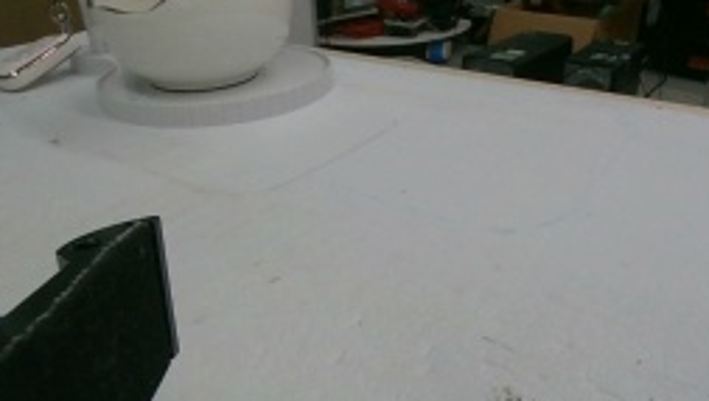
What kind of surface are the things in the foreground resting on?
They are on a flat white tabletop with some faint marks and smudges.
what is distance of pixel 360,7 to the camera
The depth is 3.359 meters.
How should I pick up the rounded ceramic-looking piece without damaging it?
Gently, with a steady grip
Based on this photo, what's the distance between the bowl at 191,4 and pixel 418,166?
0.168 meters or so.
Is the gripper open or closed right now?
I can't tell, because only one dark part of what may be the gripper is in view.
